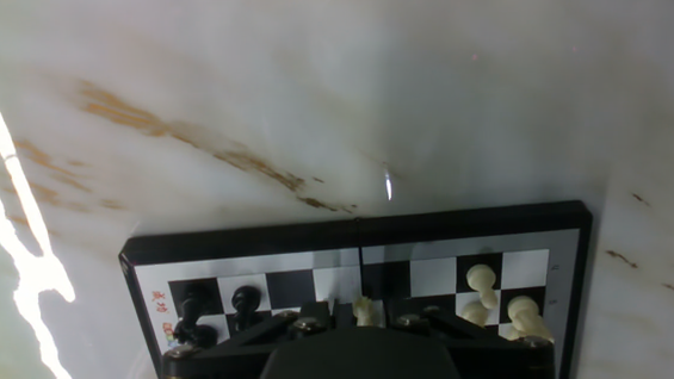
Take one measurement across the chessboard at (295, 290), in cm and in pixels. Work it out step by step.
Physical span: about 21.3 cm
Endpoints: (130, 290), (581, 290)
Span in pixels = 581 - 130 = 451 px
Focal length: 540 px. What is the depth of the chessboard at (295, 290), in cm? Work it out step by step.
Distance = focal length * physical span / span in pixels = 540 * 21.3 / 451 = 25.5 cm
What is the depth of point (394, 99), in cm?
22.9
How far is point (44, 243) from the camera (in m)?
0.251
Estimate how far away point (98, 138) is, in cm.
23.0
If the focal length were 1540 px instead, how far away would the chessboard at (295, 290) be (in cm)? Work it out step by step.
Distance = focal length * physical span / span in pixels = 1540 * 21.3 / 451 = 72.7 cm
